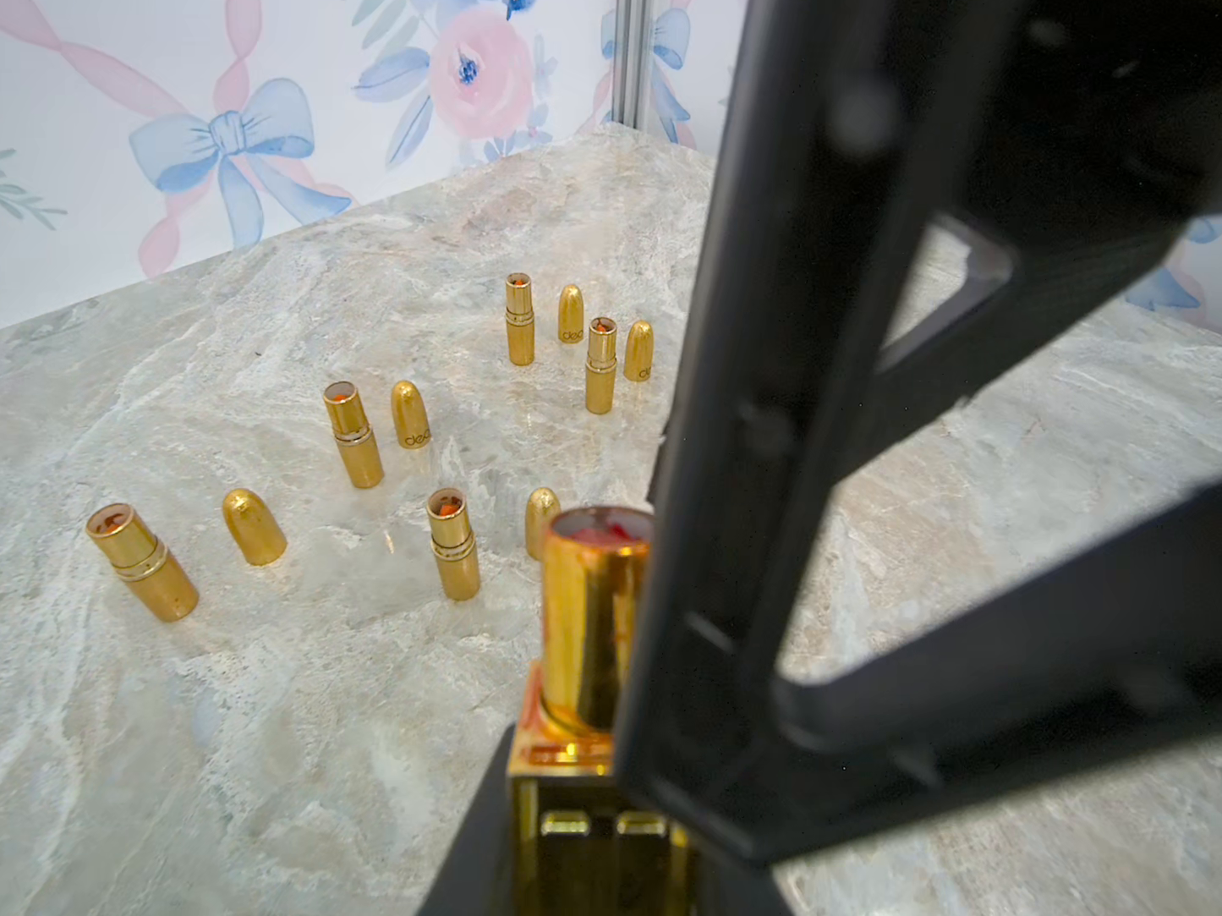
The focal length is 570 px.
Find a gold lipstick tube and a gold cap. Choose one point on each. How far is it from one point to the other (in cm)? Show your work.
Gold lipstick tube: pixel (517, 313), depth ≈ 38.3 cm
Gold cap: pixel (246, 513), depth ≈ 26.7 cm
Gap across the image ≈ 15.4 cm
Depth gap = 38.3 - 26.7 = 11.6 cm
Distance = sqrt(gap across the image^2 + depth gap^2) = sqrt(15.4^2 + 11.6^2) = 19.3 cm
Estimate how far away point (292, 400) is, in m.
0.370
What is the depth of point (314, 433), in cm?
35.1
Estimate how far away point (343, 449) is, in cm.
30.4
